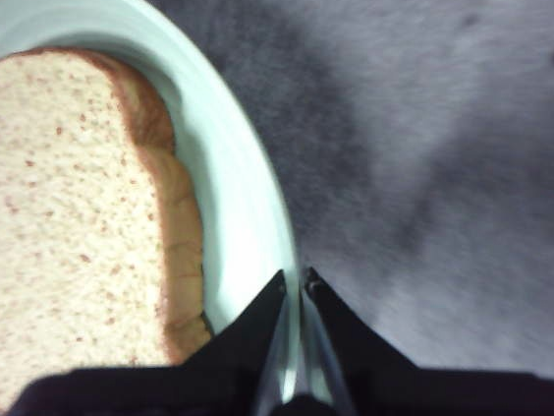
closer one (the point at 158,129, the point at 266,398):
point at 266,398
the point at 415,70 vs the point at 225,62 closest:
point at 415,70
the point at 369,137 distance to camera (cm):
13.7
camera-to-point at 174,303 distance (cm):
15.8
